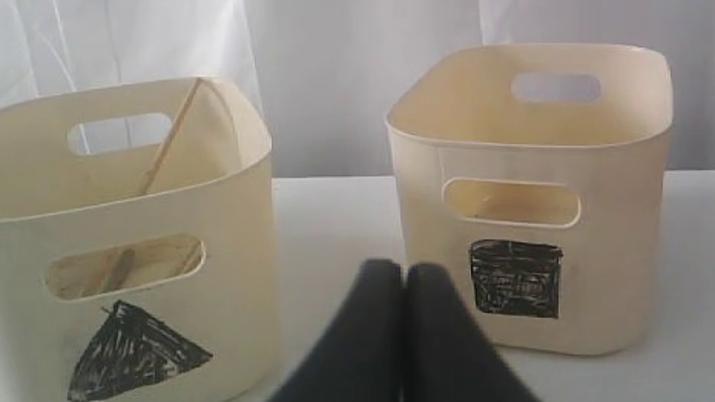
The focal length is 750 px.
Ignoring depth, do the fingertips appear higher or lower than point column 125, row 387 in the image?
higher
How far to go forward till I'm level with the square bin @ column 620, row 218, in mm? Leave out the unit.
282
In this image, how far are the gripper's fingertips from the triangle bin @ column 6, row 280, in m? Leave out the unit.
0.340
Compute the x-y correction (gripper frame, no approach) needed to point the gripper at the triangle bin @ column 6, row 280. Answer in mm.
198 left, then 144 down
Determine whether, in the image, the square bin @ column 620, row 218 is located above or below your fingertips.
above
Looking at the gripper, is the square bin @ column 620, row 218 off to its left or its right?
right
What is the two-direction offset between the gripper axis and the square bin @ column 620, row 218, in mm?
128 right, then 136 down
